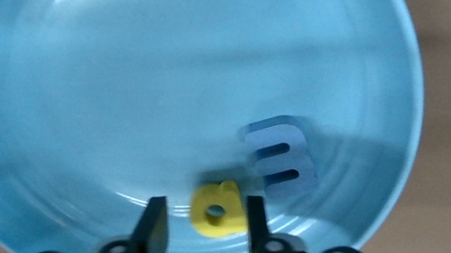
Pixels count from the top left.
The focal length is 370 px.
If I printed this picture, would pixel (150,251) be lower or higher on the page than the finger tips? Lower
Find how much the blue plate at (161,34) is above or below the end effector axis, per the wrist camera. Up by 80 millimeters
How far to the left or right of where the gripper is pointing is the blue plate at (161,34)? Left by 17 millimeters
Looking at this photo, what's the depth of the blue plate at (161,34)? 146 millimeters
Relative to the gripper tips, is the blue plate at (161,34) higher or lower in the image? Higher
